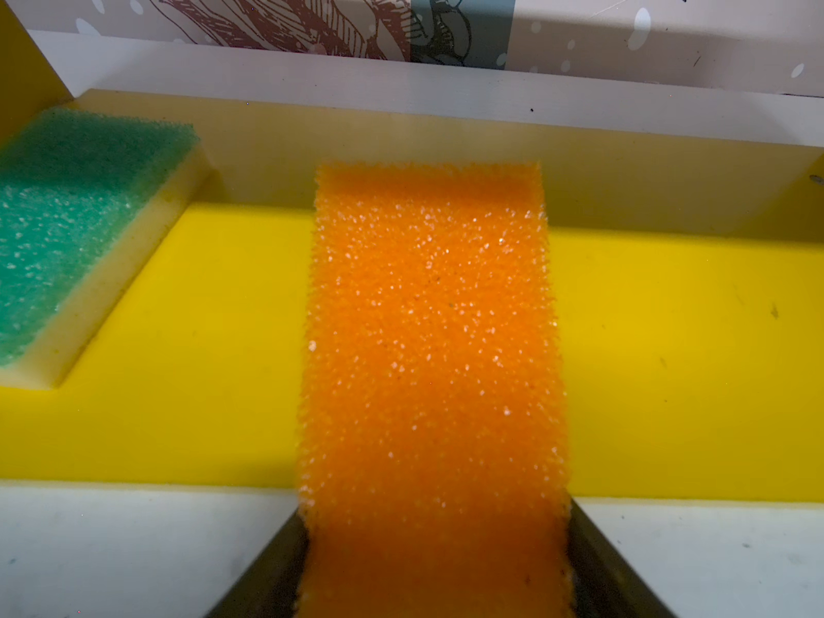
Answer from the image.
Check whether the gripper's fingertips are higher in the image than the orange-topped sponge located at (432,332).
nope
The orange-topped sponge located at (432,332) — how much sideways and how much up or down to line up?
right: 0.0 cm, up: 3.9 cm
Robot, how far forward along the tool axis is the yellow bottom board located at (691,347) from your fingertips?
5.5 cm
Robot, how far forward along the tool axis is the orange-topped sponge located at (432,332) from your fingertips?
1.8 cm
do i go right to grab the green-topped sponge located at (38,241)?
nope
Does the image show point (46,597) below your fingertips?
yep
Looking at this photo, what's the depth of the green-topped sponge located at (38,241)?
12.1 cm
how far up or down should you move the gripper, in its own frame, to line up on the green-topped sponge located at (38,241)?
up: 5.1 cm
